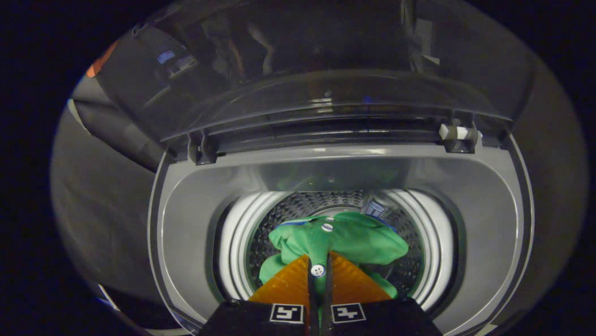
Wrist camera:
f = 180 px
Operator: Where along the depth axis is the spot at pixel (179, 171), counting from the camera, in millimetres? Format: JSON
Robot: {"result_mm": 168}
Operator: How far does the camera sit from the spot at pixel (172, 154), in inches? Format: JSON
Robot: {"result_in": 6.8}
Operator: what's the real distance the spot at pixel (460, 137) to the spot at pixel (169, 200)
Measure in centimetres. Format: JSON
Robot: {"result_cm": 28.2}
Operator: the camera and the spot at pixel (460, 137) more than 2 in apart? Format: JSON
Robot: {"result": true}
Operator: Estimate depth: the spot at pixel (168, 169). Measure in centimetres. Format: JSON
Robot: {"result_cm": 17.1}
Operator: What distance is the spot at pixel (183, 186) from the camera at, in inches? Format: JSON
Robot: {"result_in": 6.5}
